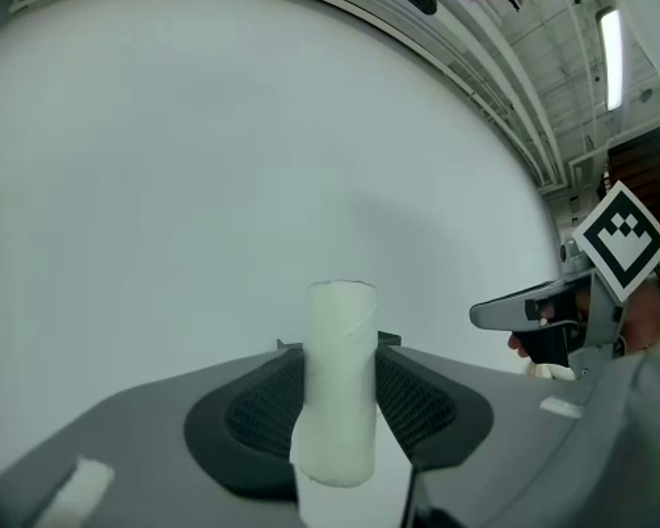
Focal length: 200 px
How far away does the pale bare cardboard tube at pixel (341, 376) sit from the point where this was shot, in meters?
Looks like 0.105 meters.

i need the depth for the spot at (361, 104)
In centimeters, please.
Roughly 46.1 centimeters from the viewpoint.

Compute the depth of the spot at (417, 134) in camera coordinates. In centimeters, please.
55.1 centimeters.

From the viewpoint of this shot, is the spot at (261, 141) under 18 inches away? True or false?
true

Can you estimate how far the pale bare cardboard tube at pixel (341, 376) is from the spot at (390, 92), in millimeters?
~829 millimeters

